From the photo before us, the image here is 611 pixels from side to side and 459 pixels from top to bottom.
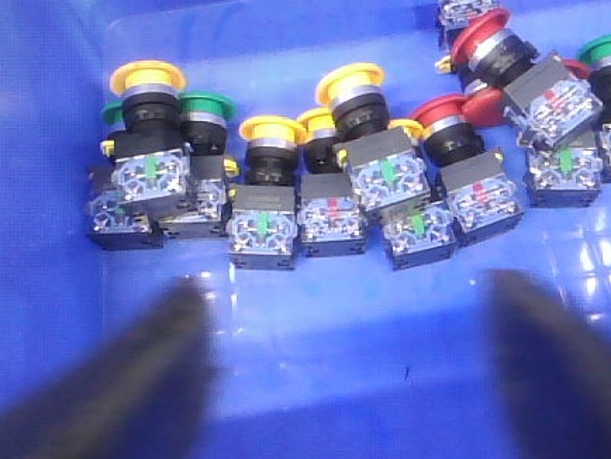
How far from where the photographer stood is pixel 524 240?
0.371 m

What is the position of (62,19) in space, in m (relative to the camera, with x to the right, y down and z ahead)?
(-0.131, -0.114, 0.375)

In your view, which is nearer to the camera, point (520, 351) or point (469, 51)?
point (520, 351)

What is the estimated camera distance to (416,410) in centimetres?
35.2

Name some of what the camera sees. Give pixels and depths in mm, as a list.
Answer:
- bin (20,318): 291 mm

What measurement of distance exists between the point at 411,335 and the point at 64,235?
0.179 m

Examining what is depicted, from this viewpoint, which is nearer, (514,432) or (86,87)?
(514,432)

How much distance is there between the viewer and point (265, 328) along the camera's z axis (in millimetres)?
368

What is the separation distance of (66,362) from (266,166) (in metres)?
0.285

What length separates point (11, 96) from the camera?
0.309m

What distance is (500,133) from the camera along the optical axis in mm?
391

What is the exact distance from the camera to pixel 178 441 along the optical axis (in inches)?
4.44

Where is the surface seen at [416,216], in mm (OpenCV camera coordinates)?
(57, -7, 354)

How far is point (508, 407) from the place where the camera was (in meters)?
0.120

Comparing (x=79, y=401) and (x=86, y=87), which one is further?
(x=86, y=87)

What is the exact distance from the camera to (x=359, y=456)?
34.7 centimetres

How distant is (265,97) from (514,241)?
0.549 ft

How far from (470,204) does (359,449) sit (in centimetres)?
13.2
